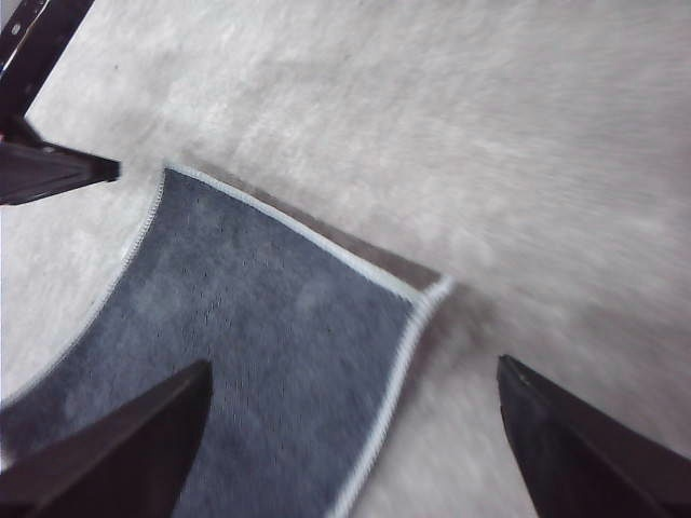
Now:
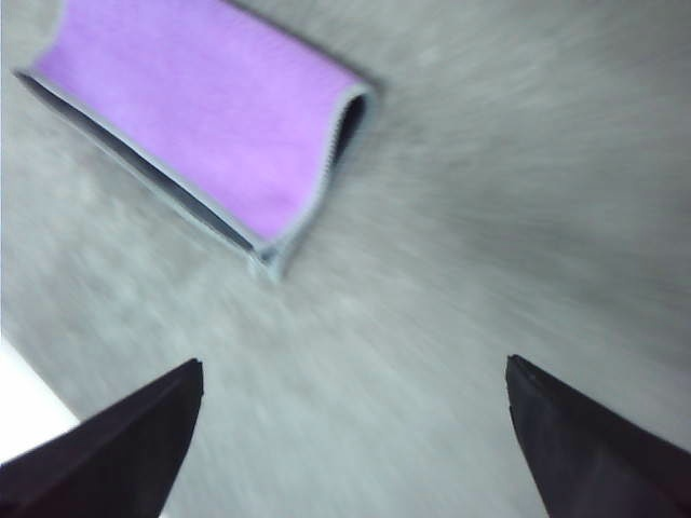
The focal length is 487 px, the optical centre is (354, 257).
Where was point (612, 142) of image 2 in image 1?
out of view
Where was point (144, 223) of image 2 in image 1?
out of view
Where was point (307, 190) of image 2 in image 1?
out of view
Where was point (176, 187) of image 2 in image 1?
out of view
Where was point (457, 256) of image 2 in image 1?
out of view
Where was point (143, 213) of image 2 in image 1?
out of view
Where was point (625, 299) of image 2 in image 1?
out of view
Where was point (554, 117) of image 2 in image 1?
out of view
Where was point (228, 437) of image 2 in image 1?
out of view
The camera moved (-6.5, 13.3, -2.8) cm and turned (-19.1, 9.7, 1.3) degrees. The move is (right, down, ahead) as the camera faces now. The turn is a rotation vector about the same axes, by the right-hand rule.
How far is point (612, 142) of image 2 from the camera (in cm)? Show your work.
Same point in image 1: out of view, so can't triangulate
Depth by eye ≈ 20.2 cm
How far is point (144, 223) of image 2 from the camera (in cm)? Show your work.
Same point in image 1: out of view, so can't triangulate
Depth by eye ≈ 31.4 cm
